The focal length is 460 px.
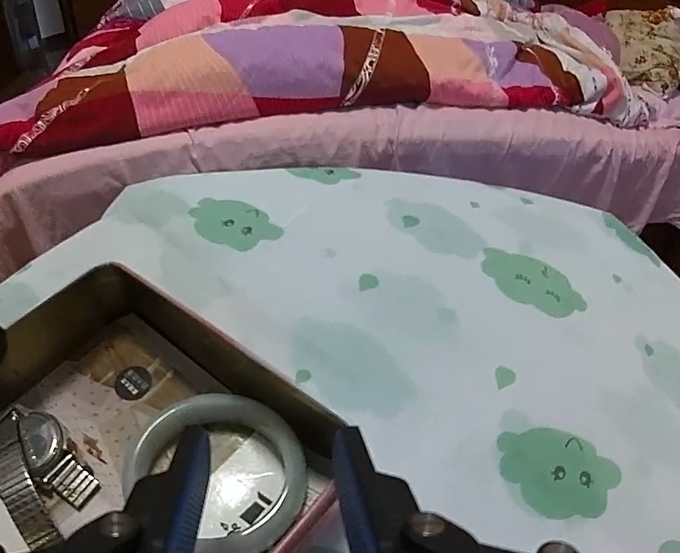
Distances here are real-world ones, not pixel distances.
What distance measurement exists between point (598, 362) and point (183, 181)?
299 millimetres

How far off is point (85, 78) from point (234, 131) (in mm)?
350

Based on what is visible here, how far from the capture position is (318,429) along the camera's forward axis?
15.5 centimetres

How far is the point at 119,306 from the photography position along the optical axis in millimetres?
210

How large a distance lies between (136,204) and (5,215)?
1.827 feet

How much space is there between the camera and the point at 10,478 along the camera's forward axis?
5.01 inches

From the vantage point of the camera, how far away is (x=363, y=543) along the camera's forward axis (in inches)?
2.89

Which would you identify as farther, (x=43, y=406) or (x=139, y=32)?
(x=139, y=32)

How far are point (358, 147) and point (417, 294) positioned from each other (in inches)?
23.12

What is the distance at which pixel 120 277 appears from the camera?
196 mm

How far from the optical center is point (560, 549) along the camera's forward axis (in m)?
0.07

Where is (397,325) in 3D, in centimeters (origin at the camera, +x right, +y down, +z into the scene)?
(3.0, 2.5, 23.3)

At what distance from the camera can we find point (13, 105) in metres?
0.67

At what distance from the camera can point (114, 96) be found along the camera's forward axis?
68.3cm

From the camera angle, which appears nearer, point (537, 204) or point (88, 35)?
point (537, 204)

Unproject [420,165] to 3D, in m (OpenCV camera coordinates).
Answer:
(0.156, -0.209, 0.830)

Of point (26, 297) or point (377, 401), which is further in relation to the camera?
point (26, 297)

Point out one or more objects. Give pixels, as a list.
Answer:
- box [280,372]
- bangle [206,413]
